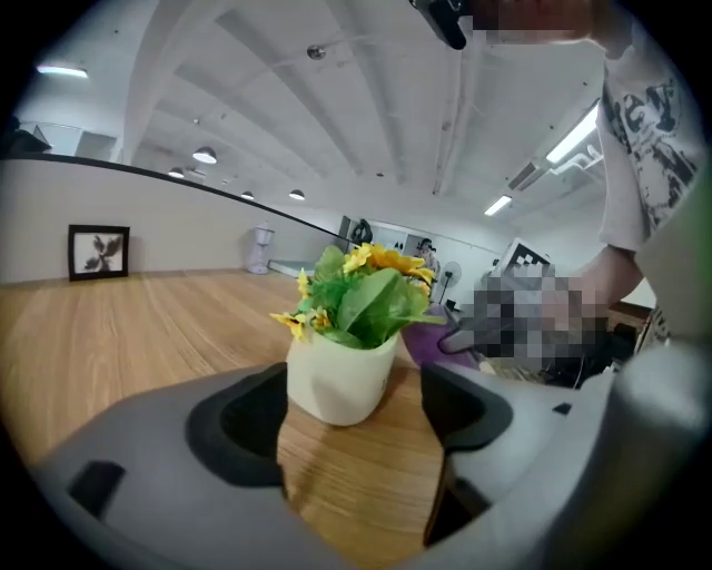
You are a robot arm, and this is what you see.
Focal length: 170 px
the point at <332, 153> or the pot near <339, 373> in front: the pot near <339, 373>
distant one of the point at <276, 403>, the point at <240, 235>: the point at <240, 235>
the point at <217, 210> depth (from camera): 40.3 centimetres
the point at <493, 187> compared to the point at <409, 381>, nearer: the point at <409, 381>
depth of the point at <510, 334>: 17.3 centimetres
